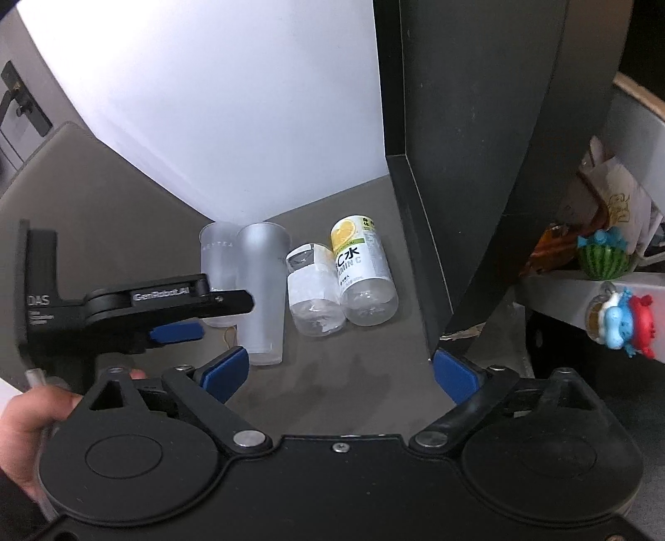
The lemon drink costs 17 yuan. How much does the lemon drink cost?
The lemon drink costs 17 yuan.
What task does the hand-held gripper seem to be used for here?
Picking up or arranging bottles and cups
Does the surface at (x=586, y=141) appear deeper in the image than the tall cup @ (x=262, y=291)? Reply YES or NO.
NO
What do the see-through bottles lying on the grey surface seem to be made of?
Clear plastic
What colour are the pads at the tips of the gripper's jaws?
Blue
